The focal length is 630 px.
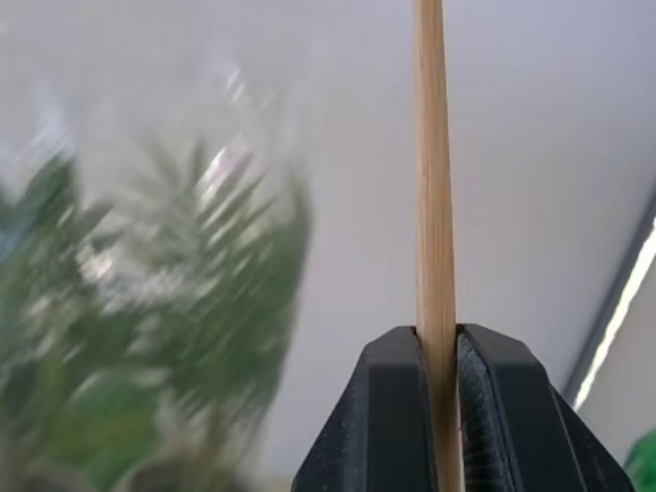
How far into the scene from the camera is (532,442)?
0.064 meters

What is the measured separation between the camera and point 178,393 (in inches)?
15.06

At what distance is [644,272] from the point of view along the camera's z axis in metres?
0.908

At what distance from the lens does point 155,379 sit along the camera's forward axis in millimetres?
375

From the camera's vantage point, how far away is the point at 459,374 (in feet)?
0.293

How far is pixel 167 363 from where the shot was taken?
37.5 cm

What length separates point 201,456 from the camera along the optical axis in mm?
402

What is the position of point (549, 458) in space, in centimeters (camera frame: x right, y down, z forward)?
(2.3, 2.2, 6.2)

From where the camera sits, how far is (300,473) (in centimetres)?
6.7

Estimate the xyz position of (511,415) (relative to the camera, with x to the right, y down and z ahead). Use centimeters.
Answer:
(2.0, 1.9, 6.7)

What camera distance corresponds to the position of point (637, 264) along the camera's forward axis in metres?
0.897

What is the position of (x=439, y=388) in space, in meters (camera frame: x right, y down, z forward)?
(0.016, 0.021, 0.090)
